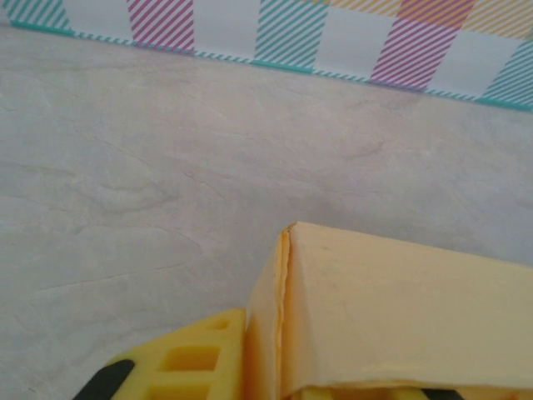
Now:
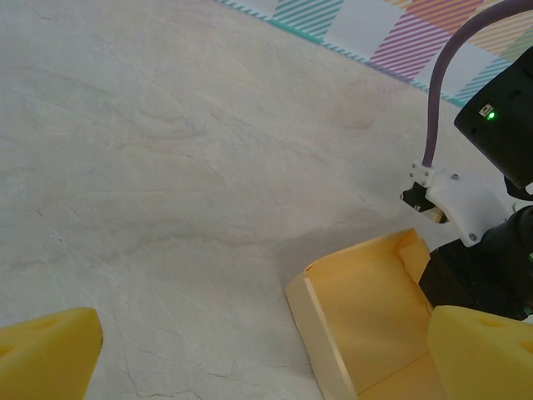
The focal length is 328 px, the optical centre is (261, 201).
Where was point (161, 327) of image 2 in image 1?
out of view
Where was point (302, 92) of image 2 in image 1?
[292, 127]
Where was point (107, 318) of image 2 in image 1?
out of view
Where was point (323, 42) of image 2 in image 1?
[314, 70]
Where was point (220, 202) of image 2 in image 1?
[195, 277]
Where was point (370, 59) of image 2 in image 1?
[370, 77]
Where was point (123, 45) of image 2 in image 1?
[89, 119]
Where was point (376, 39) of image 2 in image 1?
[372, 54]
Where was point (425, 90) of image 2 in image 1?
[444, 96]
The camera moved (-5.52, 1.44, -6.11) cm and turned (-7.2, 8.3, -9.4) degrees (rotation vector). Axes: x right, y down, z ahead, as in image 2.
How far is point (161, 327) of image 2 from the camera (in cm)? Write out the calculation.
In image 1: out of view, so can't triangulate
Depth ~ 24.3 cm
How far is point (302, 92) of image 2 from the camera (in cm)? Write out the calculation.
In image 1: (292, 127)
Lens distortion: small
Without the rotation = (292, 127) rotated by (7.2, -8.3, 9.4) degrees = (260, 85)
Parallax in x = 260 - 302 = -42 px
Pixels from centre = 260 - 261 = -1 px
Depth = (focal length * move right - pixels from centre * move ahead) / parallax = (328 * (-5.52) - (-1) * (-6.11)) / (-42) = (-1810.56 - 6.11) / (-42) = -1816.67 / (-42) = 43.3 cm
